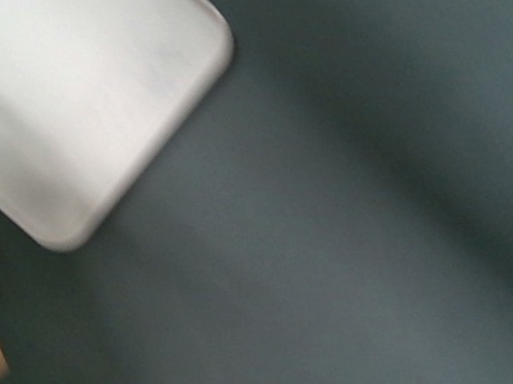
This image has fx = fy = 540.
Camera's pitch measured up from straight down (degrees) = 3 degrees
